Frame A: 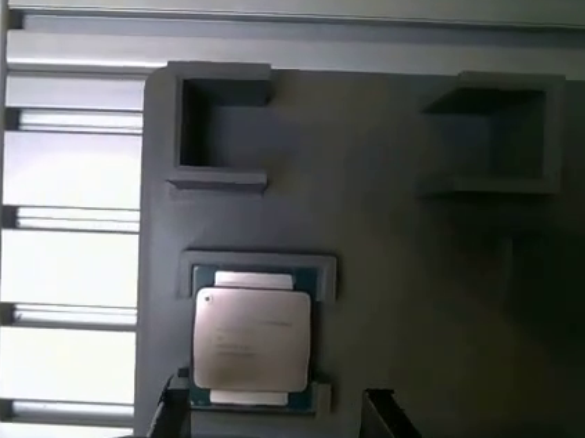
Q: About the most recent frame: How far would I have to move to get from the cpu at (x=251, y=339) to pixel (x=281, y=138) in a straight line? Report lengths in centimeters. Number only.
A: 7.7
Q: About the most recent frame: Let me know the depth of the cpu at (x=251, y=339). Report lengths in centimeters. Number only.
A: 19.6
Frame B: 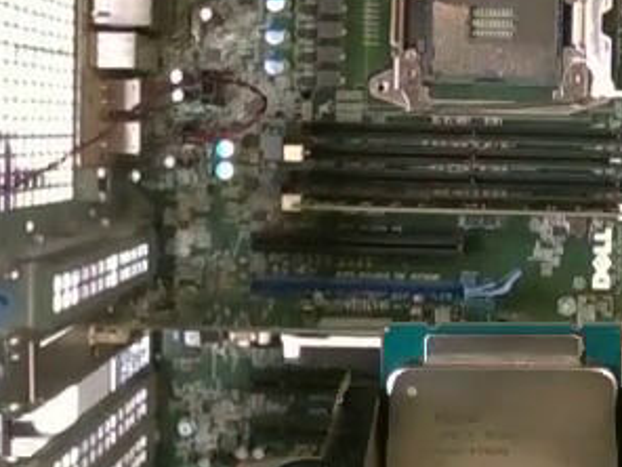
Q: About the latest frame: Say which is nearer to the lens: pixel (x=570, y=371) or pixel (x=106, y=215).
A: pixel (x=570, y=371)
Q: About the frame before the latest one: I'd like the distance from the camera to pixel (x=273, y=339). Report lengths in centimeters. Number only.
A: 19.7
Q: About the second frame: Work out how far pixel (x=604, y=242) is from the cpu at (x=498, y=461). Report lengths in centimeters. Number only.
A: 21.7
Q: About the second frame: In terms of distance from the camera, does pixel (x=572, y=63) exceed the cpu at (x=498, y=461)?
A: Yes.
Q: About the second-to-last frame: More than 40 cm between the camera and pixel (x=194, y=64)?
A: No.
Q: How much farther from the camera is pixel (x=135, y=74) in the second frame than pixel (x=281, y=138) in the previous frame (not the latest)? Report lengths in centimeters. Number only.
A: 14.2
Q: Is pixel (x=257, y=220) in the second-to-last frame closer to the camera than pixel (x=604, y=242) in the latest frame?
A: Yes.
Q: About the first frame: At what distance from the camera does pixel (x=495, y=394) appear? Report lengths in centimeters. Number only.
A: 22.0
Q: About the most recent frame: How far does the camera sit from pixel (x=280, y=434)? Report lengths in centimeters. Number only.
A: 37.6
